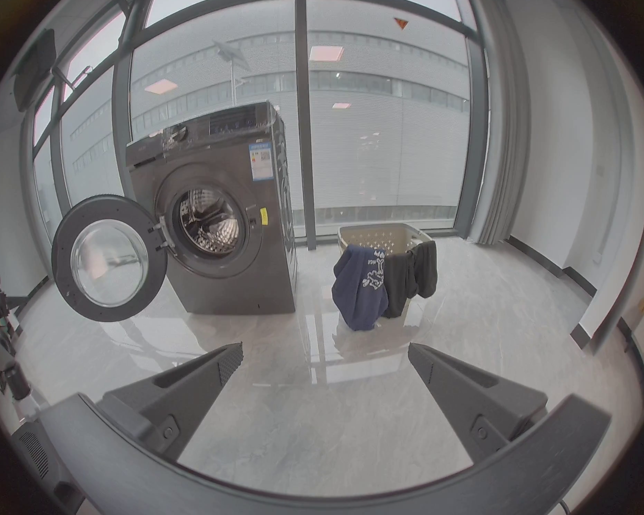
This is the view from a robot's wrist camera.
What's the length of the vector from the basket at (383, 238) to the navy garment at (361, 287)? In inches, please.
14.6 in

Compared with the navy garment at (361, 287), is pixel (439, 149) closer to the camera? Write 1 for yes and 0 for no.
0

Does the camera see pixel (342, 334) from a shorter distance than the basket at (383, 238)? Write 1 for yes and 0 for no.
1

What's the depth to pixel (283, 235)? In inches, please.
24.4 in

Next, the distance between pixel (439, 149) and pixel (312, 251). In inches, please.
54.7 in

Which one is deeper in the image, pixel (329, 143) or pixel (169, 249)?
Pixel (329, 143)

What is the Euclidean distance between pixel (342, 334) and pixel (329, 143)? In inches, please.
47.8 in

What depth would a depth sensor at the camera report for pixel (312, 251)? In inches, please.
54.2 in

